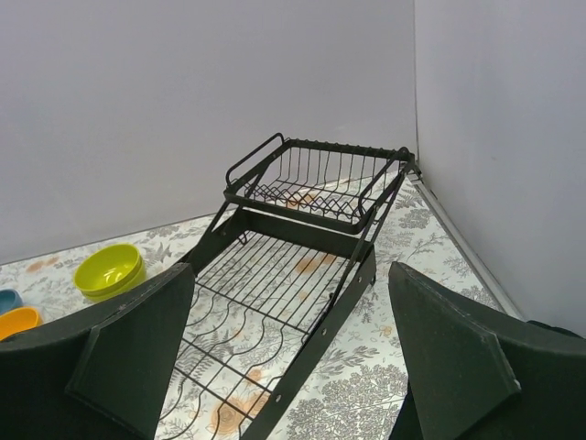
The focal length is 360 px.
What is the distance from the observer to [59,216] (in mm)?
832

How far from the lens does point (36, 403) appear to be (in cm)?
6.0

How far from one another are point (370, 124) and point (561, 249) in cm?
46.3

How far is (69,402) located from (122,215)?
0.857m

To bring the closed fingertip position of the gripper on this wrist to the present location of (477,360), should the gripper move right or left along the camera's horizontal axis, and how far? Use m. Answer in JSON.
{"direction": "right", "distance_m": 0.041}

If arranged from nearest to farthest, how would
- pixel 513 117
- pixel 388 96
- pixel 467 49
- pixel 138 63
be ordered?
1. pixel 513 117
2. pixel 467 49
3. pixel 138 63
4. pixel 388 96

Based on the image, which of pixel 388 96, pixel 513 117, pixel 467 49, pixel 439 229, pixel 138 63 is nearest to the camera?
pixel 513 117

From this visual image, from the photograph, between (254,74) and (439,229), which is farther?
(254,74)

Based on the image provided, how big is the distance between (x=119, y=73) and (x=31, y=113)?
200 mm

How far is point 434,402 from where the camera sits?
100 mm

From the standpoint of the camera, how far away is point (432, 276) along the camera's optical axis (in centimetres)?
53.9

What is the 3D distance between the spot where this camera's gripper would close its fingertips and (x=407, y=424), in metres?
0.315

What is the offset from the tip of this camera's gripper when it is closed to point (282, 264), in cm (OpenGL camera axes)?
(-1.8, -5.2, -48.3)

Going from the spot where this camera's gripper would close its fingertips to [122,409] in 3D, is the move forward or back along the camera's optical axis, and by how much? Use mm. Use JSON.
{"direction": "back", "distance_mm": 62}

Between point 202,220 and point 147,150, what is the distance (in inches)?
7.38

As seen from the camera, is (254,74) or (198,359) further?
(254,74)

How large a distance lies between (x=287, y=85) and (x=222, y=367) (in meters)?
0.521

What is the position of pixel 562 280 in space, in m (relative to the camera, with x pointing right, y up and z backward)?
(0.301, -0.064, -0.398)

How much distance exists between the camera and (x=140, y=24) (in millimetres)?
626

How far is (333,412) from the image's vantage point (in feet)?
1.358

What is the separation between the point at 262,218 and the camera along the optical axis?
65.9cm

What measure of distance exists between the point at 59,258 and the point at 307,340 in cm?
68.4

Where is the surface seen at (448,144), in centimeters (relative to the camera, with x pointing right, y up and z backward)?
(27.0, 13.9, -62.5)

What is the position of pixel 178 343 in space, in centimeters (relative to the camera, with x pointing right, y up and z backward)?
(-4.1, -4.2, -12.8)

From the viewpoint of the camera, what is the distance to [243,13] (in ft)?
2.060

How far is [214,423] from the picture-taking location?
16.98 inches

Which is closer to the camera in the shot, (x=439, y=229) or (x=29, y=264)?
(x=439, y=229)
